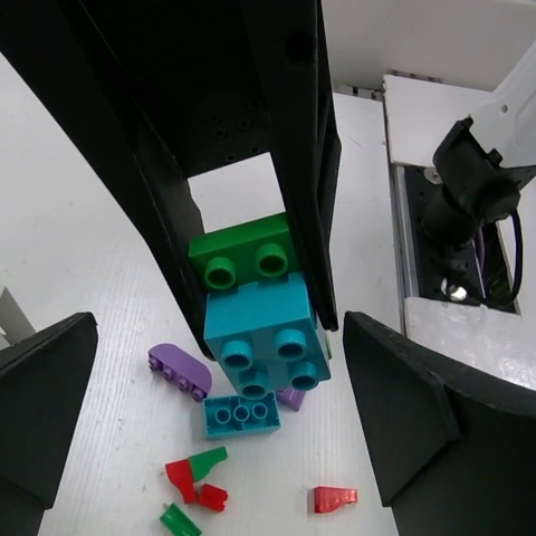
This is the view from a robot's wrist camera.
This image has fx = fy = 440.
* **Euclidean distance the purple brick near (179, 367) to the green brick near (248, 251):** 267 mm
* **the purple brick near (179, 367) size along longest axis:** 61 mm
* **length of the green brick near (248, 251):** 31 mm
